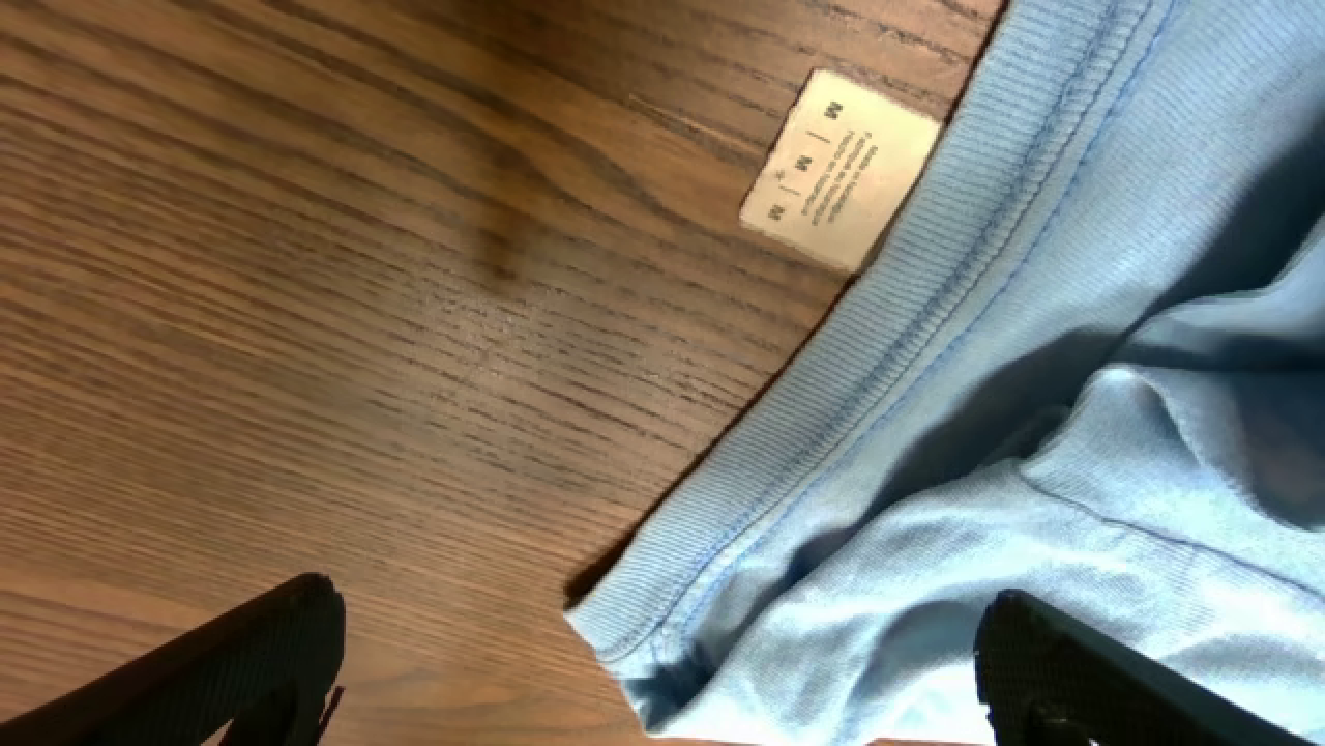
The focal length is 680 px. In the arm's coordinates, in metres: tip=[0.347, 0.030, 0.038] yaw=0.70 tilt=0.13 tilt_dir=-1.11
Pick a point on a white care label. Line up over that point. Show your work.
White care label: pixel (839, 175)
Going straight down, the gripper lands at: (668, 414)
Error right in the image ≈ 0.026 m
Error up in the image ≈ 0.048 m
Image right, in the arm's axes = (cos(yaw), sin(yaw)) = (cos(0.70), sin(0.70)) = (0.765, 0.644)
Image up, in the arm's axes = (-sin(yaw), cos(yaw)) = (-0.644, 0.765)
Move = error right * image right + error up * image up = 0.026 * (0.765, 0.644) + 0.048 * (-0.644, 0.765) = (-0.011, 0.053) m
Goal = tip + move = (0.347, 0.030) + (-0.011, 0.053) = (0.336, 0.083) m
Distance to move = sqrt((-0.011)^2 + 0.053^2) = 0.054 m
Lined up to begin with (within 0.02 m)? 0.054 >= 0.02, so no
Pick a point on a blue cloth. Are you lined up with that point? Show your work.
Blue cloth: pixel (1038, 425)
Going straight down, the gripper lands at: (668, 414)
Error right in the image ≈ 0.073 m
Error up in the image ≈ 0.000 m
Image right, in the arm's axes = (cos(yaw), sin(yaw)) = (cos(0.70), sin(0.70)) = (0.765, 0.644)
Image up, in the arm's axes = (-sin(yaw), cos(yaw)) = (-0.644, 0.765)
Move = error right * image right + error up * image up = 0.073 * (0.765, 0.644) + 0.000 * (-0.644, 0.765) = (0.056, 0.047) m
Goal = tip + move = (0.347, 0.030) + (0.056, 0.047) = (0.403, 0.077) m
Distance to move = sqrt(0.056^2 + 0.047^2) = 0.073 m
Lined up (within 0.02 m)? 0.073 >= 0.02, so no
